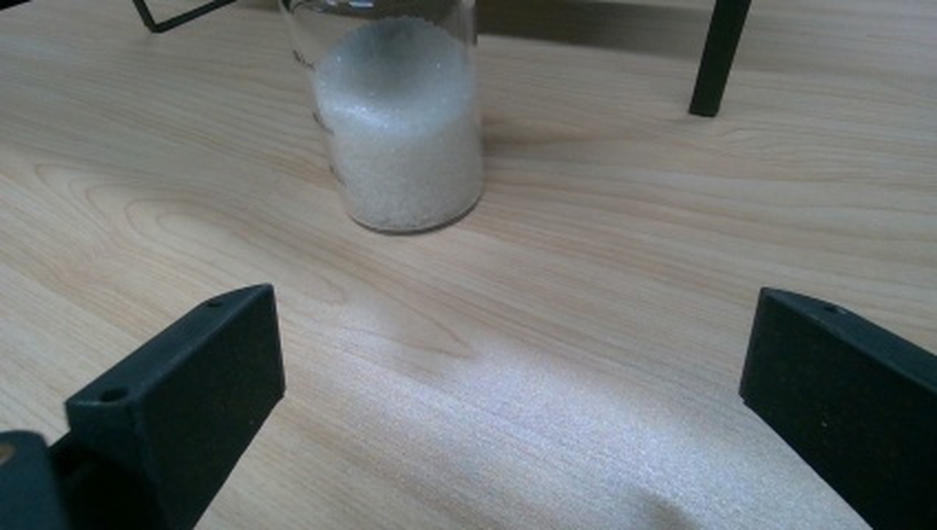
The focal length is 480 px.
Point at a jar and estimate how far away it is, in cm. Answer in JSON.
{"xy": [398, 122], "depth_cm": 19.1}
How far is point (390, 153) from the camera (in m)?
0.20
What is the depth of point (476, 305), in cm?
19.7
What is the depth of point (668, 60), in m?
0.34
